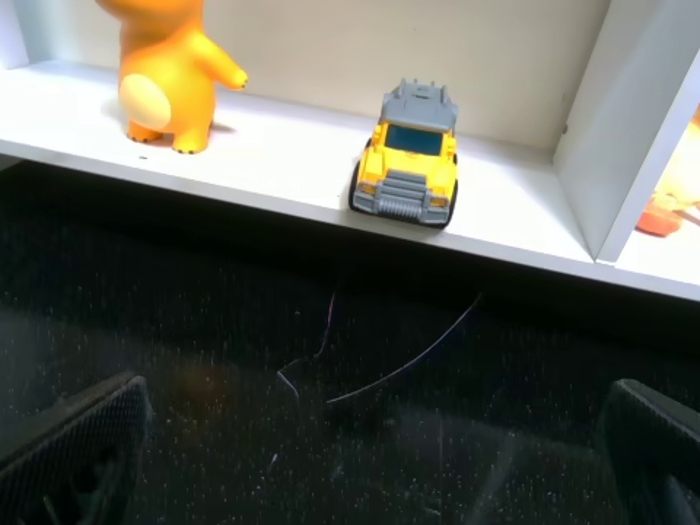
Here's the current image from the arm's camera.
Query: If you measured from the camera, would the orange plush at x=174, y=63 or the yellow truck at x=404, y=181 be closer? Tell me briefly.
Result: The yellow truck, by the look of it.
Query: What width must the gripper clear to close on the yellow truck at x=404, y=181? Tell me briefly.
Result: Probably around 0.052 meters.
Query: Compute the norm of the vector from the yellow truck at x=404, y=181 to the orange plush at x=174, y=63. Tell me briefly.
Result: Somewhere around 0.173 meters.
